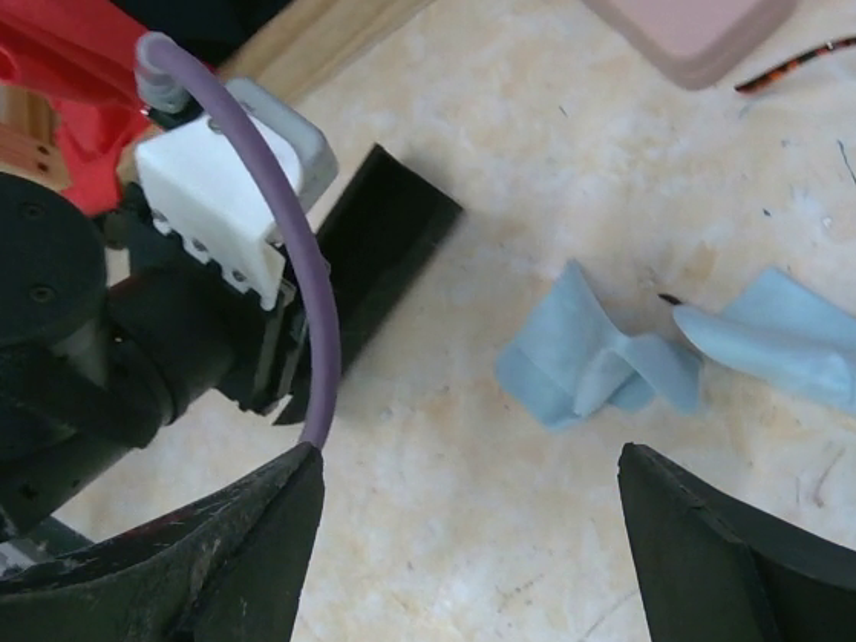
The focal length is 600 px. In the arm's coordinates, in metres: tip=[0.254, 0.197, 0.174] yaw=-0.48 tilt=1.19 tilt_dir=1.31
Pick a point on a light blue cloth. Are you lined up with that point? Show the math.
Light blue cloth: pixel (570, 363)
Where the gripper would land if lowered vertically: (637, 492)
Error right in the picture ~ -0.031 m
Error up in the picture ~ 0.067 m
Picture right, in the arm's axes = (cos(yaw), sin(yaw)) = (cos(-0.48), sin(-0.48)) = (0.887, -0.462)
Picture up, in the arm's axes = (-sin(yaw), cos(yaw)) = (0.462, 0.887)
Move = error right * picture right + error up * picture up = -0.031 * (0.887, -0.462) + 0.067 * (0.462, 0.887) = (0.003, 0.074) m
New position = tip + move = (0.254, 0.197) + (0.003, 0.074) = (0.257, 0.271) m
Length of the move = sqrt(0.003**2 + 0.074**2) = 0.074 m
Lined up (within 0.02 m)? 0.074 >= 0.02, so no
